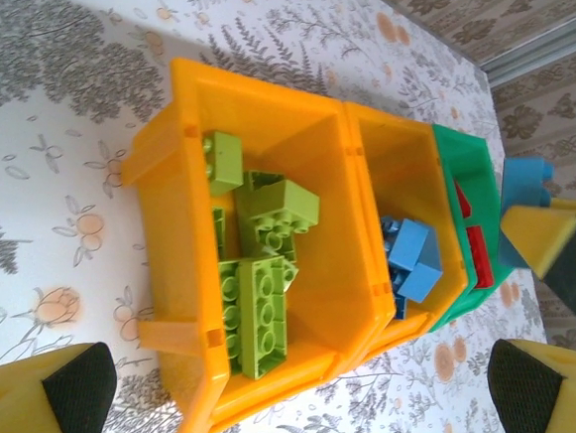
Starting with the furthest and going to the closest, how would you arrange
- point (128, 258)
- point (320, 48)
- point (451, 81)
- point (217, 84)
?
point (451, 81) → point (320, 48) → point (128, 258) → point (217, 84)

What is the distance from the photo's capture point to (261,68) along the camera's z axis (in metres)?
0.321

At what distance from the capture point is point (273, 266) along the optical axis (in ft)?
0.756

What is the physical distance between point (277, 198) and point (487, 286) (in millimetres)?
276

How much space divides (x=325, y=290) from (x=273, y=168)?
0.099 metres

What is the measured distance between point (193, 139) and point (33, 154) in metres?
0.093

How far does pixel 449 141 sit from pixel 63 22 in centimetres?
31.3

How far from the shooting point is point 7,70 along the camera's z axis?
198 mm

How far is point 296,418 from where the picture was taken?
0.885 feet

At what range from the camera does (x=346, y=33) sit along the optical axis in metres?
0.421

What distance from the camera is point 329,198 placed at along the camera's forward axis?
249 millimetres

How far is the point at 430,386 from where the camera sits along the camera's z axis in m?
0.386

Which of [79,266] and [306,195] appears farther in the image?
[306,195]

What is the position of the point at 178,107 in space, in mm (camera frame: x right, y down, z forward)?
(-47, -47, 168)

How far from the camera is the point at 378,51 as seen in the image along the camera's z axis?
46.0 cm

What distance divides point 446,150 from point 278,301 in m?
0.239

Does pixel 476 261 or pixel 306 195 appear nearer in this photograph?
pixel 306 195

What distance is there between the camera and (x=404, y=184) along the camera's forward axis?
1.129 feet

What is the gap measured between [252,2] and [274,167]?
6.07 inches

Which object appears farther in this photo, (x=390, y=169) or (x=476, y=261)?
(x=476, y=261)

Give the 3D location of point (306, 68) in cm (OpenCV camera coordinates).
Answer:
(1.8, -13.9, 36.2)

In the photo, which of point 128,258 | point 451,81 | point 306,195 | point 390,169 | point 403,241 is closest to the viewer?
point 128,258

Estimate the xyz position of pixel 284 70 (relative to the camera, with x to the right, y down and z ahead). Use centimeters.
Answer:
(-0.3, -12.9, 34.0)
